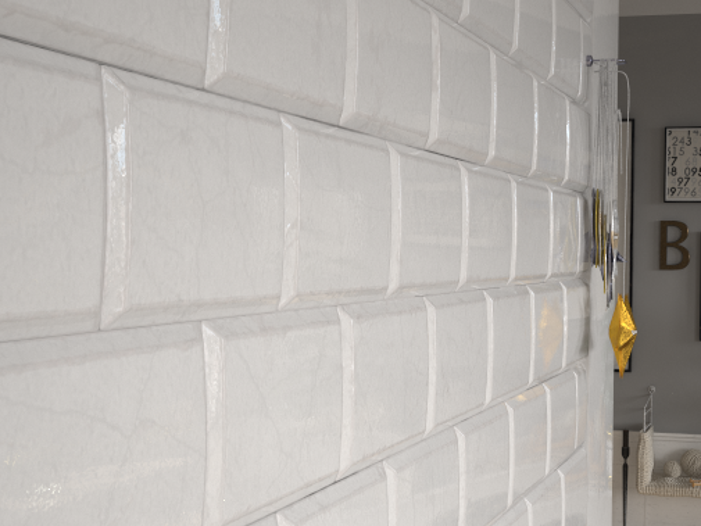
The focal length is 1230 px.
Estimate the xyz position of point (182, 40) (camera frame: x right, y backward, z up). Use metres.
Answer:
(-0.08, -0.62, 0.11)

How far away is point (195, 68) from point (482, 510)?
663mm

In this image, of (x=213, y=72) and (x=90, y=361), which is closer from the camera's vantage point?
(x=90, y=361)

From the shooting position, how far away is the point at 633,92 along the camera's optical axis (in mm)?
5886

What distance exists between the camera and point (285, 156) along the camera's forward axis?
29.3 inches

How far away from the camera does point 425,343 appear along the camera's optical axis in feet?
3.25

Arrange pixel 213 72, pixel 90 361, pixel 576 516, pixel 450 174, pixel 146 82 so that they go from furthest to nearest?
pixel 576 516
pixel 450 174
pixel 213 72
pixel 146 82
pixel 90 361

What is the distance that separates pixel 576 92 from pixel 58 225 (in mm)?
1185

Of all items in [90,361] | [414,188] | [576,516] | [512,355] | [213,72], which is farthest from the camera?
[576,516]

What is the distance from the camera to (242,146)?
2.23ft

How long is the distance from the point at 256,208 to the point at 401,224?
25cm

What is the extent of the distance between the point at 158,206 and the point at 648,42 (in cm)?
558

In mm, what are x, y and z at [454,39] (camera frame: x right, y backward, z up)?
(90, -1061, 193)

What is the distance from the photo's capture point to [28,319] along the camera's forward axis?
51 centimetres

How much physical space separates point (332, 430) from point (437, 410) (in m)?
0.24

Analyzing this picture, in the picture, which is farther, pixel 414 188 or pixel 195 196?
pixel 414 188

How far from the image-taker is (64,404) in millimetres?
527

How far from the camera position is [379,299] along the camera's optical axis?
910 millimetres

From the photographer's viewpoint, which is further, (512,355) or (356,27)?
(512,355)

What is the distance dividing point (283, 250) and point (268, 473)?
0.43 ft

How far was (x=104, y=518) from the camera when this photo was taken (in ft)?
1.82

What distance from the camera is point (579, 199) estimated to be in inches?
64.8

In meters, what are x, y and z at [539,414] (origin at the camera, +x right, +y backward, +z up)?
(0.22, -1.41, -0.18)
